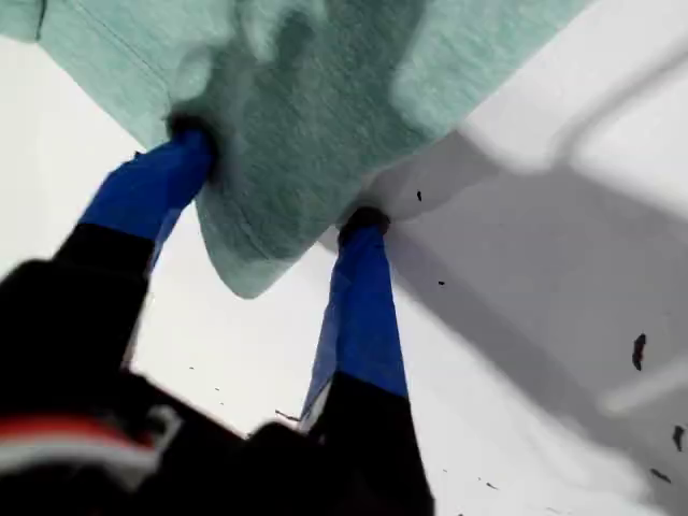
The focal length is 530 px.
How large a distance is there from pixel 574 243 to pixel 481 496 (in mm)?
114

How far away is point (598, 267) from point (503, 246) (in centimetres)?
2.0

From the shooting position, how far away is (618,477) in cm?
15.4

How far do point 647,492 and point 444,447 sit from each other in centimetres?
6.0

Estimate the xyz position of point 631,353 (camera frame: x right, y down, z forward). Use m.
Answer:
(0.070, 0.023, 0.127)

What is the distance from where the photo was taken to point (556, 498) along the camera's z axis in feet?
0.56

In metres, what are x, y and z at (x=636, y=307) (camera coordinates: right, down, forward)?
(0.067, 0.011, 0.120)

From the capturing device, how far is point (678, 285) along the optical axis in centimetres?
11.2

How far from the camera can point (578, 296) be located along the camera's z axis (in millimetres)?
124

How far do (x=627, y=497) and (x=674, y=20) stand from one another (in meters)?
0.13

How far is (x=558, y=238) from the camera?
118 mm

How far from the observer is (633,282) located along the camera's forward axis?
0.382 ft

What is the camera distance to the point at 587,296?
4.86 inches

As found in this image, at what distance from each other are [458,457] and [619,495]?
4.9 centimetres

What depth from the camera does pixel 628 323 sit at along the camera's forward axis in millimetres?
123

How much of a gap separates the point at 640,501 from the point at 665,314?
7.2 cm

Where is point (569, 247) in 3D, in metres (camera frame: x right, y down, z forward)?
(0.051, -0.002, 0.118)

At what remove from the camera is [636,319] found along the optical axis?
0.399 ft
